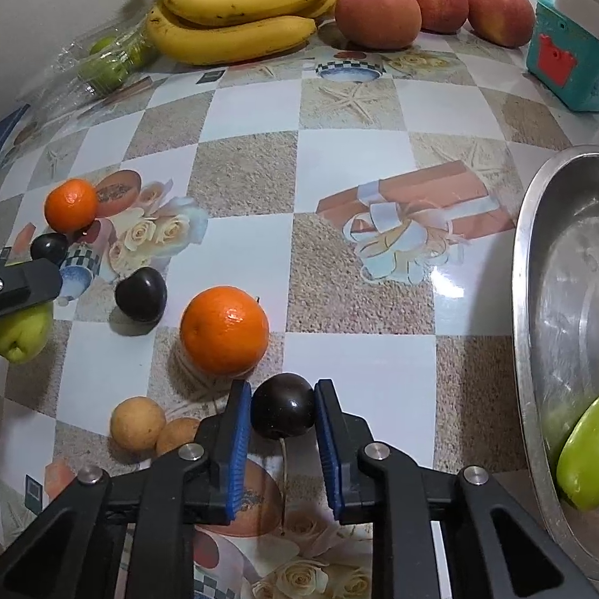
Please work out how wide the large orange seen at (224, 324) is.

~0.035 metres

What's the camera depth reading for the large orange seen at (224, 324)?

~0.120 metres

